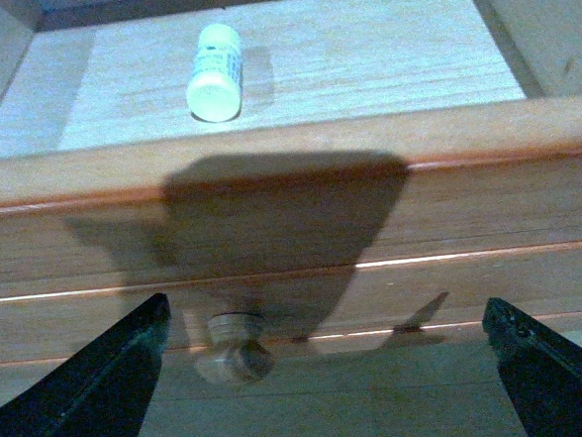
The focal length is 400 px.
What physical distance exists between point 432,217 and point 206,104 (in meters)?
0.15

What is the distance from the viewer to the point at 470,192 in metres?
0.07

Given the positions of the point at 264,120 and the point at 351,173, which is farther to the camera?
the point at 264,120

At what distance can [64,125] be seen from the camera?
227 mm

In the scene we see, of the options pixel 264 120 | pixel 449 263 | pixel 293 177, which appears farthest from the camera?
pixel 264 120

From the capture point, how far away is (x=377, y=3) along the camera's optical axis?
0.27 m

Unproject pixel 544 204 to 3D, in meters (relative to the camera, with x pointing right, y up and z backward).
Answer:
(0.053, 0.003, -0.082)

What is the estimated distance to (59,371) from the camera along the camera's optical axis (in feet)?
0.23

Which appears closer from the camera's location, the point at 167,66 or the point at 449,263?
the point at 449,263

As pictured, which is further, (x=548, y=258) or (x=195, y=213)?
(x=548, y=258)

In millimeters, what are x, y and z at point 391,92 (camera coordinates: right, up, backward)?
(56, 70, -222)

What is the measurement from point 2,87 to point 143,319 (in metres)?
0.24

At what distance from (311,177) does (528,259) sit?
2.85 inches

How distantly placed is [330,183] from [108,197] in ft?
0.13

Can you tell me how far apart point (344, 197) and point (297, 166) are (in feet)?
0.04

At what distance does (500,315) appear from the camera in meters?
0.09

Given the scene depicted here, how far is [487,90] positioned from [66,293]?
22.0 centimetres

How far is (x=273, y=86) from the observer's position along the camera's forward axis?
23.1cm

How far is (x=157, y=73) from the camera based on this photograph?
0.25 metres

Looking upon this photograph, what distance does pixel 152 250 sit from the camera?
0.284ft

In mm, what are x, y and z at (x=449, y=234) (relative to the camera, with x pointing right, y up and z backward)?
(36, -4, -89)

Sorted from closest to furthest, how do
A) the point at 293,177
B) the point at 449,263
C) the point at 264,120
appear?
the point at 293,177, the point at 449,263, the point at 264,120

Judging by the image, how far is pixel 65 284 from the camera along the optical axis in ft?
0.32
